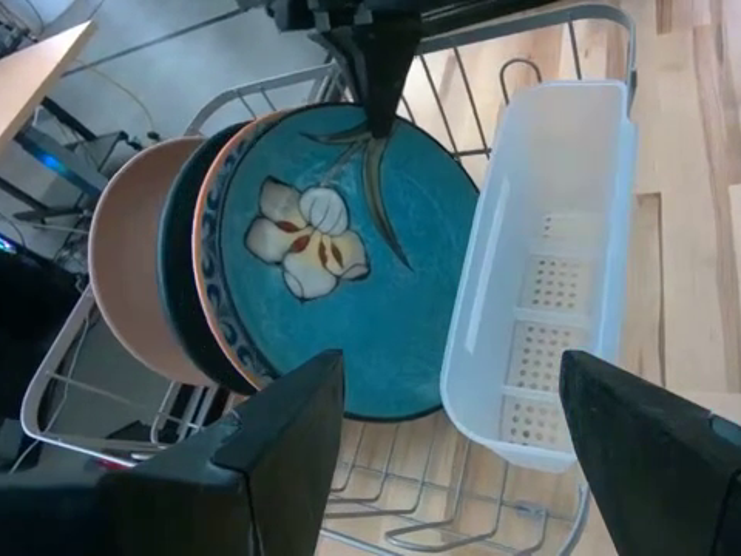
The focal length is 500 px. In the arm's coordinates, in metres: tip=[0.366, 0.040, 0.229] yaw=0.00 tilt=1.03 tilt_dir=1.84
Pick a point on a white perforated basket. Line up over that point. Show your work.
White perforated basket: pixel (539, 300)
Going straight down, the gripper lands at: (595, 539)
Error right in the picture ≈ -0.004 m
Error up in the picture ≈ 0.145 m
Picture right, in the arm's axes = (cos(yaw), sin(yaw)) = (cos(0.00), sin(0.00)) = (1.000, 0.000)
Picture up, in the arm's axes = (-sin(yaw), cos(yaw)) = (0.000, 1.000)
Move = error right × picture right + error up × picture up = -0.004 × (1.000, 0.000) + 0.145 × (0.000, 1.000) = (-0.004, 0.145) m
Goal = tip + move = (0.366, 0.040) + (-0.004, 0.145) = (0.362, 0.185) m
Distance to move = √((-0.004)² + 0.145²) = 0.145 m
Lined up to begin with (within 0.02 m)? 0.145 ≥ 0.02, so no
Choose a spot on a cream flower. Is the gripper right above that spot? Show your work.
Cream flower: pixel (303, 238)
Going straight down, the gripper lands at: (595, 539)
Error right in the picture ≈ -0.131 m
Error up in the picture ≈ 0.163 m
Picture right, in the arm's axes = (cos(yaw), sin(yaw)) = (cos(0.00), sin(0.00)) = (1.000, 0.000)
Picture up, in the arm's axes = (-sin(yaw), cos(yaw)) = (0.000, 1.000)
Move = error right × picture right + error up × picture up = -0.131 × (1.000, 0.000) + 0.163 × (0.000, 1.000) = (-0.131, 0.163) m
Goal = tip + move = (0.366, 0.040) + (-0.131, 0.163) = (0.235, 0.203) m
Distance to move = √((-0.131)² + 0.163²) = 0.209 m
Lined up (within 0.02 m)? 0.209 ≥ 0.02, so no
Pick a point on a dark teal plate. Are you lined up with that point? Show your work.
Dark teal plate: pixel (337, 209)
Going straight down, the gripper lands at: (595, 539)
Error right in the picture ≈ -0.113 m
Error up in the picture ≈ 0.190 m
Picture right, in the arm's axes = (cos(yaw), sin(yaw)) = (cos(0.00), sin(0.00)) = (1.000, 0.000)
Picture up, in the arm's axes = (-sin(yaw), cos(yaw)) = (0.000, 1.000)
Move = error right × picture right + error up × picture up = -0.113 × (1.000, 0.000) + 0.190 × (0.000, 1.000) = (-0.113, 0.190) m
Goal = tip + move = (0.366, 0.040) + (-0.113, 0.190) = (0.253, 0.230) m
Distance to move = √((-0.113)² + 0.190²) = 0.221 m
Lined up (within 0.02 m)? 0.221 ≥ 0.02, so no
